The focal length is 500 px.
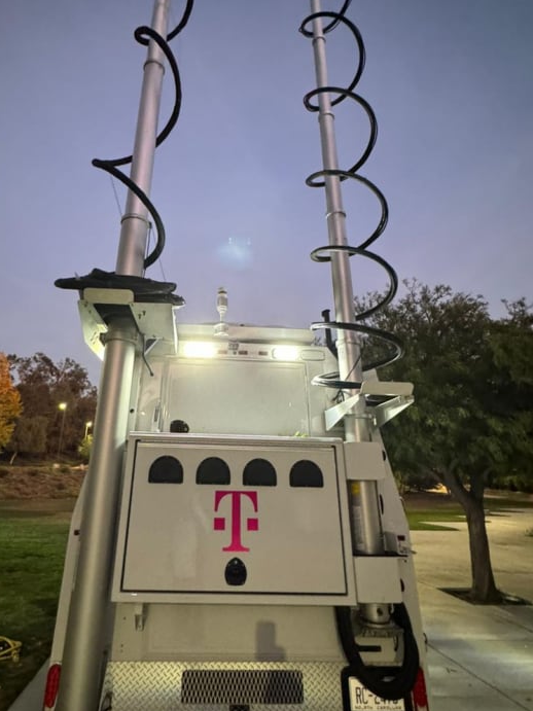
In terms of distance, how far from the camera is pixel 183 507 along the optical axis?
3259 mm

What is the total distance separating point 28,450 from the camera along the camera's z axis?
47.3 metres

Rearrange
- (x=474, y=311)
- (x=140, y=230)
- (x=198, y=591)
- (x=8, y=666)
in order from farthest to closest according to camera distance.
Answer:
(x=474, y=311) > (x=8, y=666) > (x=140, y=230) > (x=198, y=591)

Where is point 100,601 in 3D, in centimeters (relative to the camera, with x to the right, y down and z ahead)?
(-96, 138, 294)

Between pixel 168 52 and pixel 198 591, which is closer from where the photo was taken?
pixel 198 591

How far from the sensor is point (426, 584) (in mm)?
12109

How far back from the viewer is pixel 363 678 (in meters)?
3.32

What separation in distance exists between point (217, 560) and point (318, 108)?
4649 mm

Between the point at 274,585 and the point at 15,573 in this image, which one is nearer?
the point at 274,585

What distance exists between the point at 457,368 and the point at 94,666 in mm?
7679

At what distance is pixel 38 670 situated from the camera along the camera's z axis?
19.8ft

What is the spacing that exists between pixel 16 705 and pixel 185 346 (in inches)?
152

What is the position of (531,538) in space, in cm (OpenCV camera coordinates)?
(1044, 711, 2195)

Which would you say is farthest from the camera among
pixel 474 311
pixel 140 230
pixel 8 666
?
pixel 474 311

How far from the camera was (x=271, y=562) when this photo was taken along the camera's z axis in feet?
10.7

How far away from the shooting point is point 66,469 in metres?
37.2

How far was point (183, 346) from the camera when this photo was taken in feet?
15.4

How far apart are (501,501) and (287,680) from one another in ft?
170

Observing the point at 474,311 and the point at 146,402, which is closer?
the point at 146,402

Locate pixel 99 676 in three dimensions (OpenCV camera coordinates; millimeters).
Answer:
(-948, 1771, 2932)

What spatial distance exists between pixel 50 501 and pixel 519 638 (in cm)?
2716

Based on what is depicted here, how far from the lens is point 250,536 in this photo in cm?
329

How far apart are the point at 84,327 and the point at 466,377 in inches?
300
